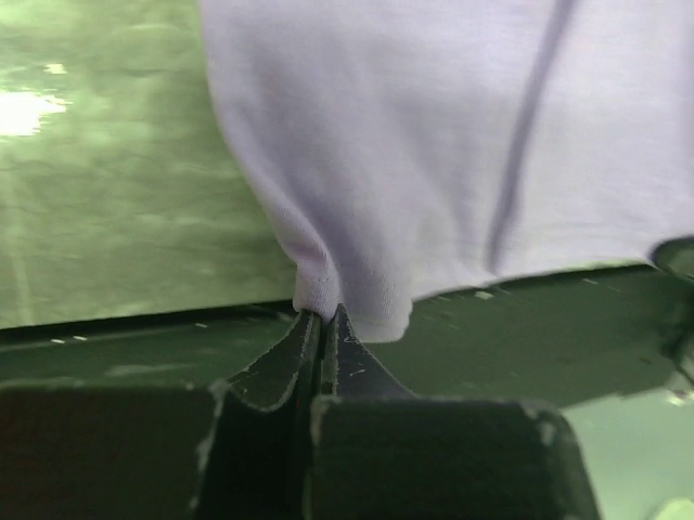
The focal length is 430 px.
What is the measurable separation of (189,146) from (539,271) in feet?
0.590

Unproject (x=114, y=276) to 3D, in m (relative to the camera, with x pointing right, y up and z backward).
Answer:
(-0.078, -0.005, -0.142)

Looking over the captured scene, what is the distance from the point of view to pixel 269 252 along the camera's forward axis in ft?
0.525

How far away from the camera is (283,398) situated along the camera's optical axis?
0.070 meters

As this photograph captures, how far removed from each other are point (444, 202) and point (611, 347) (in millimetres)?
203

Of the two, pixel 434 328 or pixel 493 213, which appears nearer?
pixel 493 213

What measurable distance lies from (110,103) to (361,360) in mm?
98

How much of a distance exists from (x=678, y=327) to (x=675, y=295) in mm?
42

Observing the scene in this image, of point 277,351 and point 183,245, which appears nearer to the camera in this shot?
point 277,351

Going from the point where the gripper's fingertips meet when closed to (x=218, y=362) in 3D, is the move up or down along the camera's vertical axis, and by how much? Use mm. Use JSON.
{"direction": "down", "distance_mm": 23}

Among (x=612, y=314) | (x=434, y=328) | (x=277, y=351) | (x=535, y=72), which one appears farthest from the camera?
(x=612, y=314)

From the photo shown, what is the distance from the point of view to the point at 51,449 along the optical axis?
0.031m

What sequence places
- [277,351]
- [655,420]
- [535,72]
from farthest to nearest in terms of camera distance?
[655,420] > [535,72] > [277,351]

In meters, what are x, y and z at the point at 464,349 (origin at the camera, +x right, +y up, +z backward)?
(0.065, -0.047, -0.231)

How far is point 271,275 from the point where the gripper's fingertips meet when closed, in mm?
31

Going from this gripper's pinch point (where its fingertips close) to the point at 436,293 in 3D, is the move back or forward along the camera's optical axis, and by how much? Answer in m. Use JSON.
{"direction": "forward", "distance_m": 0.054}

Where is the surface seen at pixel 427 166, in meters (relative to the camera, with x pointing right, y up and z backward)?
(0.032, 0.038, -0.167)

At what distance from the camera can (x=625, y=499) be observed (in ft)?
1.624

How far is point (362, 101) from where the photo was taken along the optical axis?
0.143 meters

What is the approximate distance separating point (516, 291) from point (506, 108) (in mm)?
102

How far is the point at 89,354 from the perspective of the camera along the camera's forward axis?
151 millimetres

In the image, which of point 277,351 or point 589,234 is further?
point 589,234

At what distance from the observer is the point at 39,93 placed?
11.0 centimetres

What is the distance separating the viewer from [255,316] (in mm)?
171

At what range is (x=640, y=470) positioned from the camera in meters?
0.470

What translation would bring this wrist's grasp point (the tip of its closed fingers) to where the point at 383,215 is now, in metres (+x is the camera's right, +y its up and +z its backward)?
(0.021, 0.036, -0.017)

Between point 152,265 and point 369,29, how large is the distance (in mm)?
105
